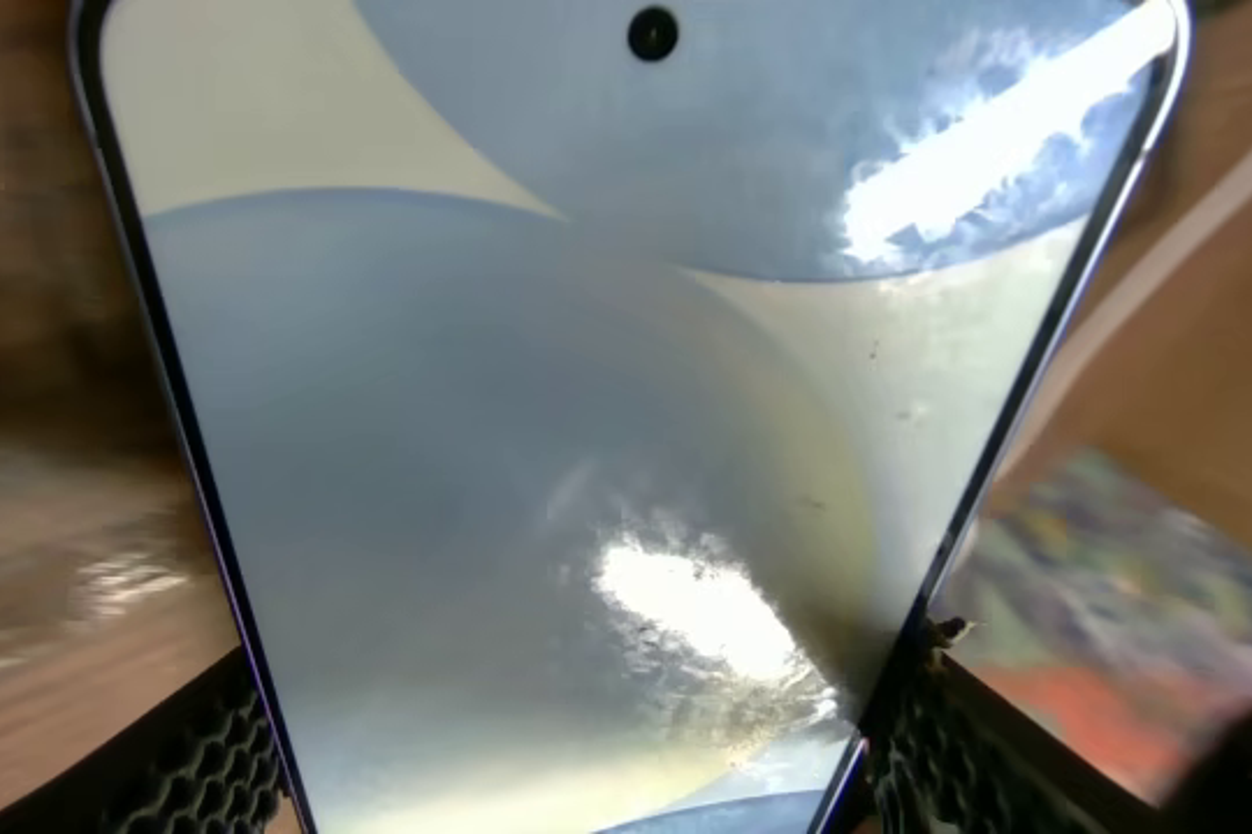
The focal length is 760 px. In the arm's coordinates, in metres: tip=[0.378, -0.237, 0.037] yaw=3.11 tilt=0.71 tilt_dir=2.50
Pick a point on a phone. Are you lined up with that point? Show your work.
Phone: pixel (610, 267)
Where the gripper would land, going straight down: (542, 685)
Gap right in the image ≈ 0.013 m
Gap up in the image ≈ 0.053 m
Image right, in the arm's axes = (cos(yaw), sin(yaw)) = (cos(3.11), sin(3.11)) = (-1.000, 0.032)
Image up, in the arm's axes = (-sin(yaw), cos(yaw)) = (-0.032, -1.000)
Move = gap right × image right + gap up × image up = 0.013 × (-1.000, 0.032) + 0.053 × (-0.032, -1.000) = (-0.015, -0.053) m
New position = tip + move = (0.378, -0.237) + (-0.015, -0.053) = (0.363, -0.290) m
Distance to move = √((-0.015)² + (-0.053)²) = 0.055 m
Lined up (within 0.02 m)? 0.055 ≥ 0.02, so no
